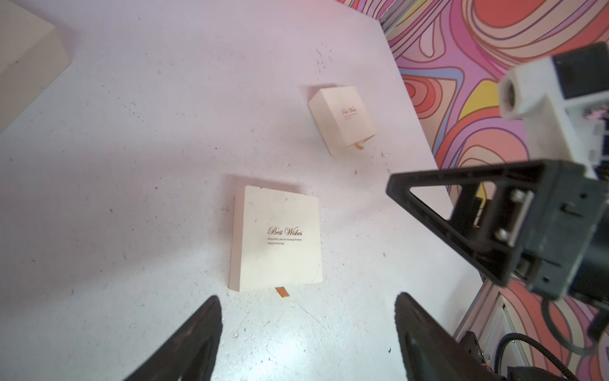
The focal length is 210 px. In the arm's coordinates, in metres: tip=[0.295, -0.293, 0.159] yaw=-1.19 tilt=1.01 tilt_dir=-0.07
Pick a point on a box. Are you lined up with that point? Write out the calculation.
Box: at (276, 256)
Spot straight below the gripper: (220, 294)
Offset right in the image ≈ 0.040 m
Offset up in the image ≈ 0.032 m
Image right, in the arm's axes = (cos(yaw), sin(yaw)) = (cos(-1.19), sin(-1.19)) = (0.372, -0.928)
Image up, in the arm's axes = (-sin(yaw), cos(yaw)) = (0.928, 0.372)
Move = offset right × image right + offset up × image up = 0.040 × (0.372, -0.928) + 0.032 × (0.928, 0.372) = (0.045, -0.025) m
Target = tip + move = (0.295, -0.293) + (0.045, -0.025) = (0.340, -0.318) m
Length of the move = √(0.045² + (-0.025)²) = 0.051 m
Lined up (within 0.02 m)? 0.051 ≥ 0.02, so no
